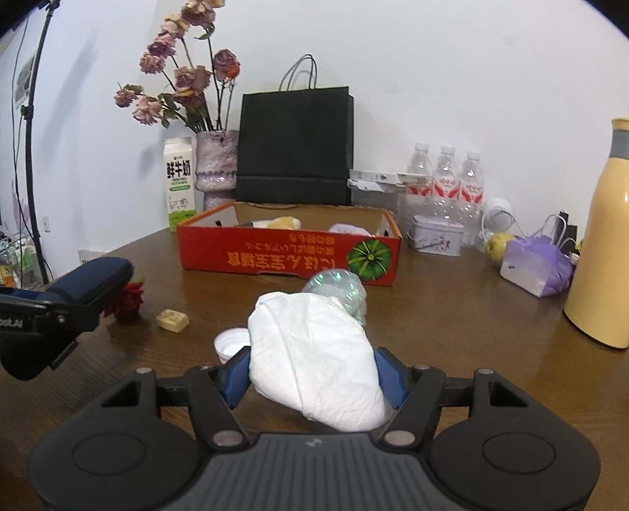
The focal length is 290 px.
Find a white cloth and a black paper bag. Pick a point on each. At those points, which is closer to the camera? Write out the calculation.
White cloth: pixel (313, 363), depth ≈ 13.2 cm
Black paper bag: pixel (295, 146), depth ≈ 57.0 cm
Compare the depths: 13.2 < 57.0
Closer to the camera: white cloth
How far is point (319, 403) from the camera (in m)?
0.117
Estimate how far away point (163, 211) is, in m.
0.845
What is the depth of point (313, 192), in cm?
59.5
